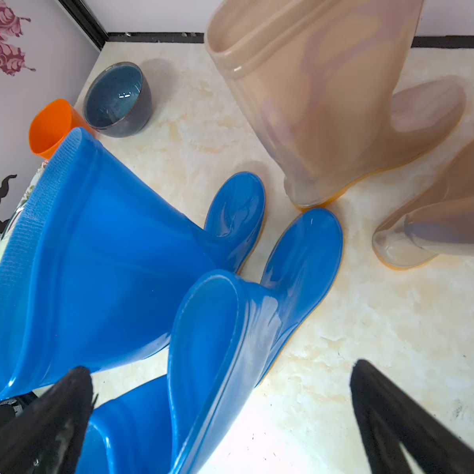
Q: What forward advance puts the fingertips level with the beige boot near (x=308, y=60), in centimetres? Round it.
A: 15 centimetres.
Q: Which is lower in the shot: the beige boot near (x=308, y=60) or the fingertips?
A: The fingertips.
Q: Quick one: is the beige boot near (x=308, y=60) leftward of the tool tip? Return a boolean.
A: False
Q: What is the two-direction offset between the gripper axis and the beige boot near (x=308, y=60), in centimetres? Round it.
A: 6 centimetres right, 10 centimetres up.
